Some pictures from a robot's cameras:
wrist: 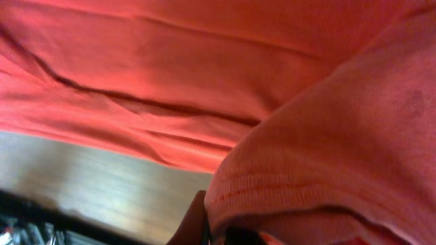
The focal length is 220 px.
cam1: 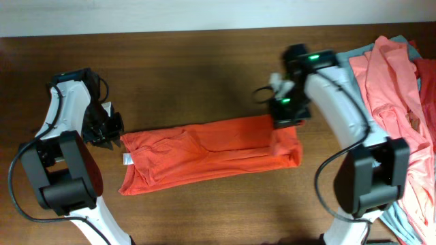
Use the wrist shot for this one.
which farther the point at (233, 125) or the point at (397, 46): The point at (233, 125)
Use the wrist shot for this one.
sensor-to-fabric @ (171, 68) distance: 19.3 centimeters
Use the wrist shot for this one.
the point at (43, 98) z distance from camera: 23.8 centimeters
